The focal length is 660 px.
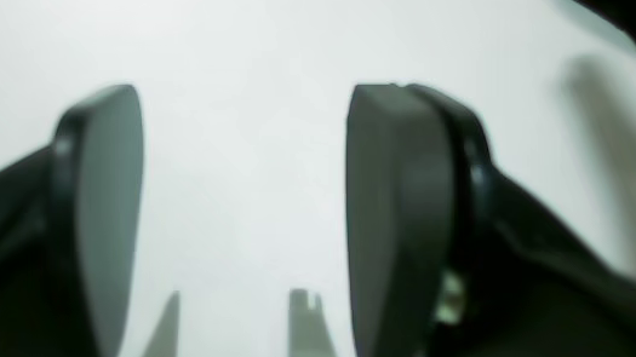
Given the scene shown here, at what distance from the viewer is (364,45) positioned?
0.246 metres

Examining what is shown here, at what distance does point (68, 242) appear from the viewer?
0.268 ft

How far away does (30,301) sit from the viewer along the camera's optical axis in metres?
0.082

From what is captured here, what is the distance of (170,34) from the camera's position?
0.813ft

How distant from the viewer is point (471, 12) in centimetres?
24.8

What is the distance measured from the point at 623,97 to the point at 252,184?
0.437 feet

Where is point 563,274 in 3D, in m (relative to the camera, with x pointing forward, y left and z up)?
(0.073, -0.026, -0.010)

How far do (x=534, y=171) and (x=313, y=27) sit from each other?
0.095 metres

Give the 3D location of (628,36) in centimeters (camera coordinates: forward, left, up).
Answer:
(24.5, -11.0, 5.0)

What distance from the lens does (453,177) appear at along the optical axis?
0.280ft

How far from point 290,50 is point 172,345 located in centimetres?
11.4

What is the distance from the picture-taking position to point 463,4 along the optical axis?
9.81 inches

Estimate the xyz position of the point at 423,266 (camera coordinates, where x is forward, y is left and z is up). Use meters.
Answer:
(0.086, -0.013, -0.011)

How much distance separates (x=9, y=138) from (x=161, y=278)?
8.0 cm

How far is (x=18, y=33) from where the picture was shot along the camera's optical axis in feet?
0.817

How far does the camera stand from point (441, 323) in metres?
0.090

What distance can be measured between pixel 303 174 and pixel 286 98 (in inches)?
1.16
